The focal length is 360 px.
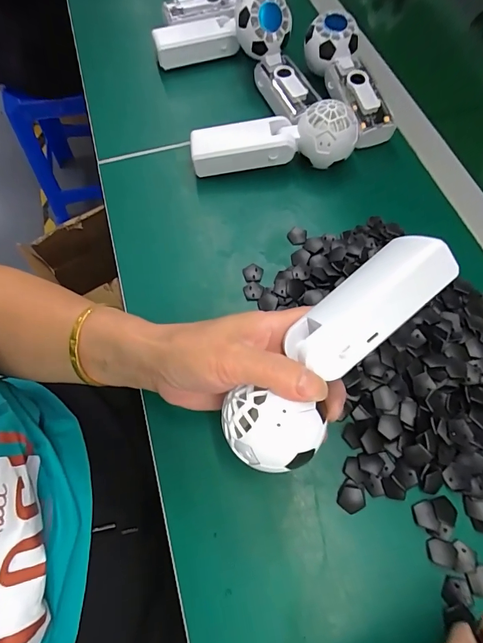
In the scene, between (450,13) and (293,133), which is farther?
(450,13)

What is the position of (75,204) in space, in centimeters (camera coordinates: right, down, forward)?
(-58.0, -40.9, 125.3)

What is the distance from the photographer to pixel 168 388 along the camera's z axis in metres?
0.231

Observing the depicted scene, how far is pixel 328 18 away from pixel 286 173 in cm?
19.6

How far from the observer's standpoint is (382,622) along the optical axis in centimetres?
23.4

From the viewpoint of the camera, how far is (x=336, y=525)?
259mm

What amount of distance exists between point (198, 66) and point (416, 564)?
1.896 ft

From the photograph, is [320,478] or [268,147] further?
[268,147]

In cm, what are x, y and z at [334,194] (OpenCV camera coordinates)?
(10.0, -13.6, 38.6)

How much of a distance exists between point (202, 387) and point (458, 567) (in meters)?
0.215

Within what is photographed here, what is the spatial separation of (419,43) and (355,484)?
747 mm

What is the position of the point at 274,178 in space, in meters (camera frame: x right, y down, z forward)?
(0.036, -0.157, 0.393)

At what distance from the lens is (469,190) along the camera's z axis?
426 millimetres

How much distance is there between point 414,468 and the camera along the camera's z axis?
269mm

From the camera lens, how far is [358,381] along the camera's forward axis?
0.282 metres

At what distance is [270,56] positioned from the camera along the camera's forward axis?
1.393 ft

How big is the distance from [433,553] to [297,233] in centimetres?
28.5

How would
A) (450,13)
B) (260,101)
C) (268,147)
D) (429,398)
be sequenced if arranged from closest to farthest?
(429,398)
(268,147)
(260,101)
(450,13)

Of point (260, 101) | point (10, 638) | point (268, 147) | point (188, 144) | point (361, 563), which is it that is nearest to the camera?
point (10, 638)

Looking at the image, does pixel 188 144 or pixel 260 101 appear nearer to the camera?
pixel 188 144

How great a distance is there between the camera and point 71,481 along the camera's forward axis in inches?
11.85

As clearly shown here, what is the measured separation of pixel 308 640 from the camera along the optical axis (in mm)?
230

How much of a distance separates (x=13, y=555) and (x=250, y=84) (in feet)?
1.685
